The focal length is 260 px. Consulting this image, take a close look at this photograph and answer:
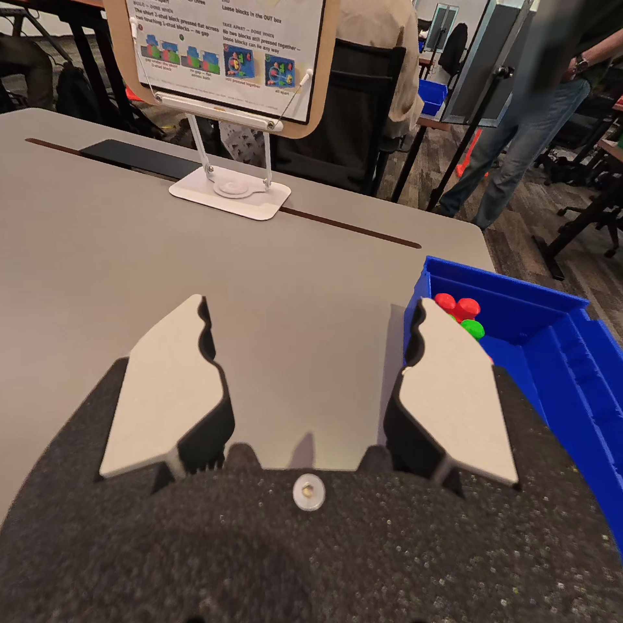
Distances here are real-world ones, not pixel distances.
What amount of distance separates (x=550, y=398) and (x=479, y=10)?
650.2 centimetres

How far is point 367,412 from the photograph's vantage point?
305 millimetres

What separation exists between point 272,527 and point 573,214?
3.92m

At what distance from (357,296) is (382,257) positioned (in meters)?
0.13

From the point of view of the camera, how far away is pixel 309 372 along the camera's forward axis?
12.90 inches

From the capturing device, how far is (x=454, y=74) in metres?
3.56

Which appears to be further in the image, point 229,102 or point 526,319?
point 229,102

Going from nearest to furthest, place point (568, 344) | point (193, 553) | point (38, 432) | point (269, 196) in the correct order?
point (193, 553)
point (38, 432)
point (568, 344)
point (269, 196)

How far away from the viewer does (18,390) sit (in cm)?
26.6

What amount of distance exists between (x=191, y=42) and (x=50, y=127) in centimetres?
53.4

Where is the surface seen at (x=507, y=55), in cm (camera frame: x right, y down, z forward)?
(62.4, -81.3, 83.2)

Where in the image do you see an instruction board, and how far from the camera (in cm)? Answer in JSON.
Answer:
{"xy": [229, 50], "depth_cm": 39.0}

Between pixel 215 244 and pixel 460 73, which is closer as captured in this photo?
pixel 215 244

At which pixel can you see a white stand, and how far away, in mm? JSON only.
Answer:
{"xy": [232, 195], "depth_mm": 554}

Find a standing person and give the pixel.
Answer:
(526, 135)

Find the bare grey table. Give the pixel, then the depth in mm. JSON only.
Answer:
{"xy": [269, 286], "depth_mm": 412}

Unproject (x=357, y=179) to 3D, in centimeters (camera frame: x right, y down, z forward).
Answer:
(19.9, -57.6, 114.2)

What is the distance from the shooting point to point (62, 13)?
153.1 centimetres

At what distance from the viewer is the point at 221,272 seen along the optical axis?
16.39 inches

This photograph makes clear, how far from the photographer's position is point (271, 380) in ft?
1.03

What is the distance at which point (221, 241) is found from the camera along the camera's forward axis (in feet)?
1.52
